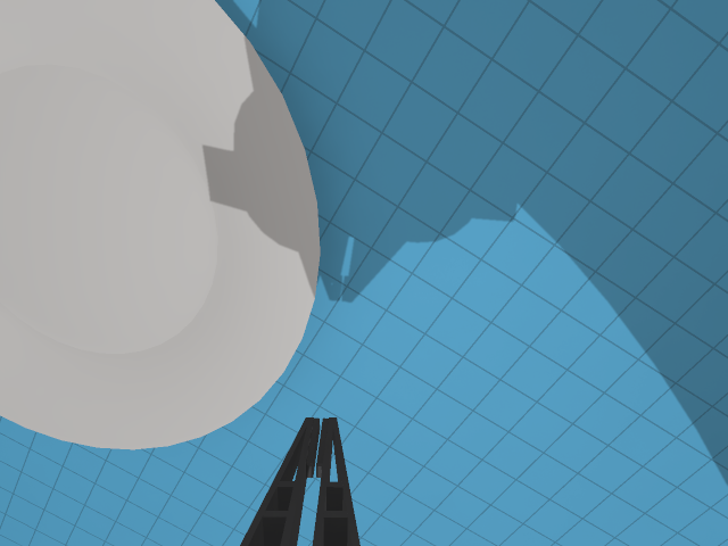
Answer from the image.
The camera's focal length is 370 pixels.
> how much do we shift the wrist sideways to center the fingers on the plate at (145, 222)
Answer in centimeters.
8.5 cm to the left or so.
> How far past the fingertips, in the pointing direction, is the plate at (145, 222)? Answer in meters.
0.067 m.
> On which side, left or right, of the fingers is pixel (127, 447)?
Pixel (127, 447)? left.
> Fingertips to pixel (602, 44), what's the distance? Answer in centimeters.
Around 16.9 cm, I'd say.
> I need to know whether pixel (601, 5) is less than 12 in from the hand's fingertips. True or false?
True.
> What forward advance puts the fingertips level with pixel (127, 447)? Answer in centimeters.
6.1 cm or so.
